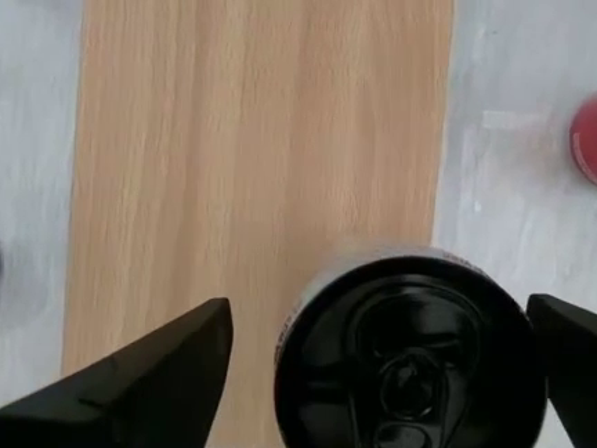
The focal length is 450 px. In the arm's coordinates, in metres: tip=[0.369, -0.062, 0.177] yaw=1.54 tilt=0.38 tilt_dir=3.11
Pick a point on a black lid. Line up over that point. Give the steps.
Black lid: at (409, 372)
Spot straight below the gripper: (382, 324)
Offset right in the picture ≈ 0.003 m
Offset up in the picture ≈ -0.006 m
Picture right, in the arm's axes = (cos(yaw), sin(yaw)) = (cos(1.54), sin(1.54)) = (0.031, 1.000)
Picture up, in the arm's axes = (-sin(yaw), cos(yaw)) = (-1.000, 0.031)
Move = offset right * picture right + offset up * picture up = 0.003 * (0.031, 1.000) + (-0.006) * (-1.000, 0.031) = (0.006, 0.003) m
New position = tip + move = (0.369, -0.062) + (0.006, 0.003) = (0.375, -0.059) m
Length of the move = sqrt(0.006^2 + 0.003^2) = 0.007 m
Lined up to begin with (within 0.02 m)? 0.007 < 0.02, so yes
